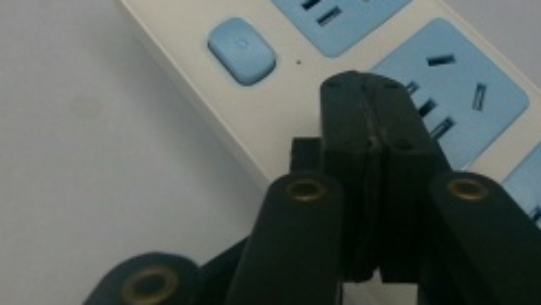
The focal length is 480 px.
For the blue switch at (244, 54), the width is 1.1 centimeters.
